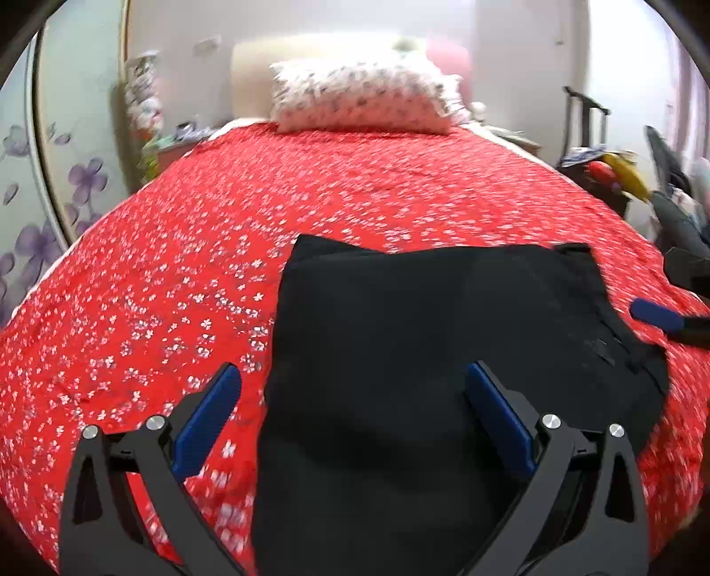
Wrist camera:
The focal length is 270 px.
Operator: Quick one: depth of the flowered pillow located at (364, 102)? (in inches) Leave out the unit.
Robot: 33.0
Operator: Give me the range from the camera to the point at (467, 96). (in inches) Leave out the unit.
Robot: 51.9
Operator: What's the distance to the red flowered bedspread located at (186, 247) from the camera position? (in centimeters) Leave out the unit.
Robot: 31.5
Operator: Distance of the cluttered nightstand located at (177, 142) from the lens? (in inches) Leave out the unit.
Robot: 46.8
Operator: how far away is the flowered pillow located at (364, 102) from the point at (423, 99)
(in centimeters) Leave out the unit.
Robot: 22.8
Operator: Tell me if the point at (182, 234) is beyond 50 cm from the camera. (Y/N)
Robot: N
